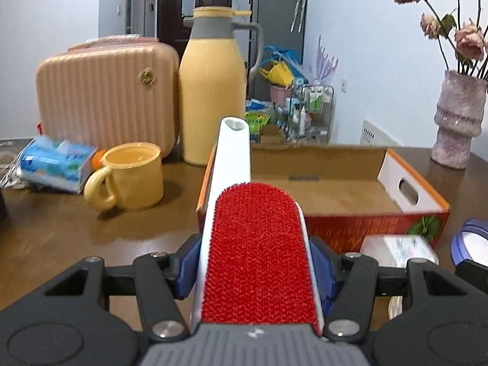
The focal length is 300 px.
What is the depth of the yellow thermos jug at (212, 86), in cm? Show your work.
True size ~ 13.9 cm
Edges: (179, 78), (246, 94)
Size in pixels = sqrt((246 - 179)**2 + (94 - 78)**2) = 69 px
Distance from the camera = focal length * true size / size in pixels = 300 * 13.9 / 69 = 60.4 cm
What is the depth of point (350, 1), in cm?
175.0
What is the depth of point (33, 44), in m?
2.167
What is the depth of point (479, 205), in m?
0.488
